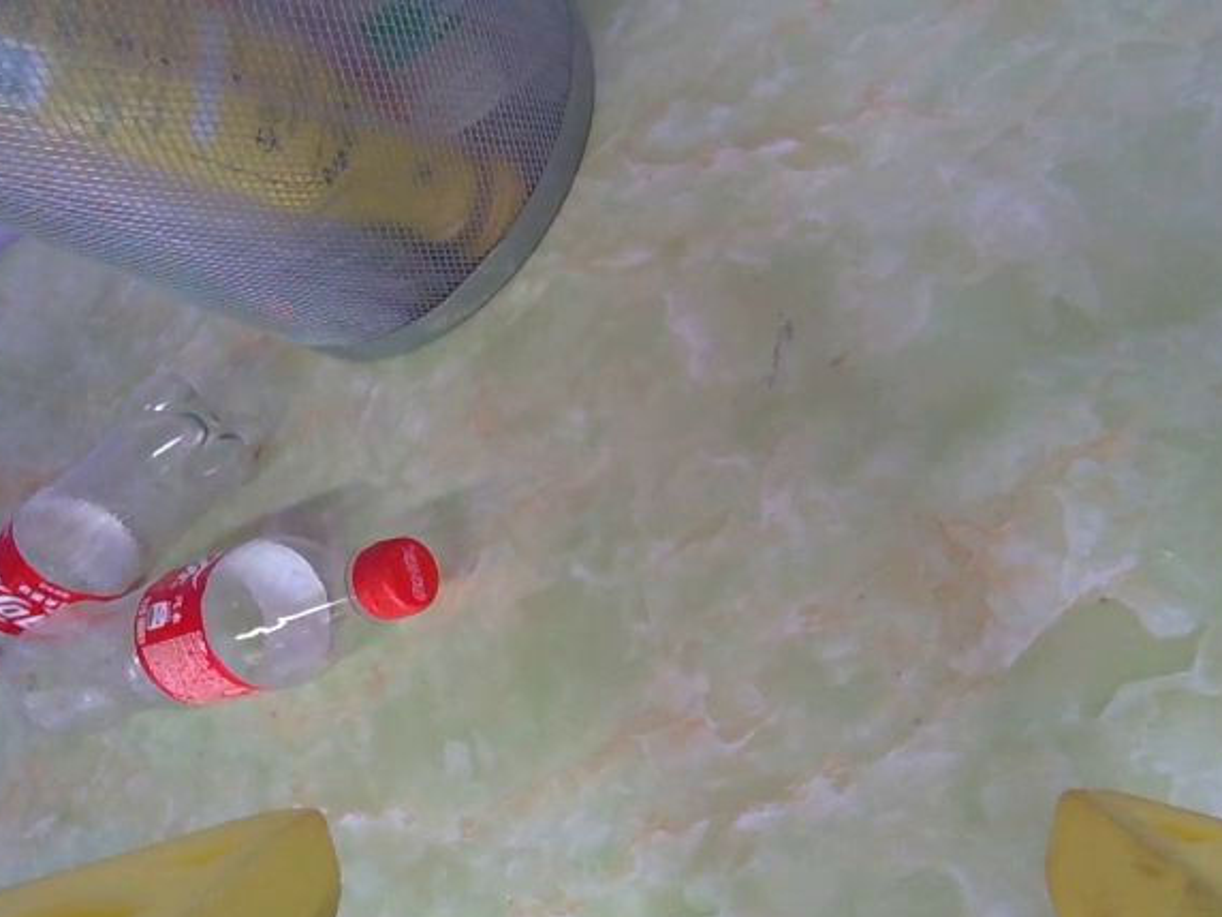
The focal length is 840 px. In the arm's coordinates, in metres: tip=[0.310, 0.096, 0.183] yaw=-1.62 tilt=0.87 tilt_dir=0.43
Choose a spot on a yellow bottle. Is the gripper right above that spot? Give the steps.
Yellow bottle: at (308, 150)
Going straight down, the gripper lands at: (974, 798)
Offset right in the picture ≈ -0.165 m
Offset up in the picture ≈ 0.207 m
Picture right, in the arm's axes = (cos(yaw), sin(yaw)) = (cos(-1.62), sin(-1.62)) = (-0.049, -0.999)
Picture up, in the arm's axes = (-sin(yaw), cos(yaw)) = (0.999, -0.049)
Move = offset right · picture right + offset up · picture up = -0.165 · (-0.049, -0.999) + 0.207 · (0.999, -0.049) = (0.215, 0.155) m
Goal = tip + move = (0.310, 0.096) + (0.215, 0.155) = (0.525, 0.251) m
Distance to move = √(0.215² + 0.155²) = 0.265 m
Lined up (within 0.02 m)? 0.265 ≥ 0.02, so no
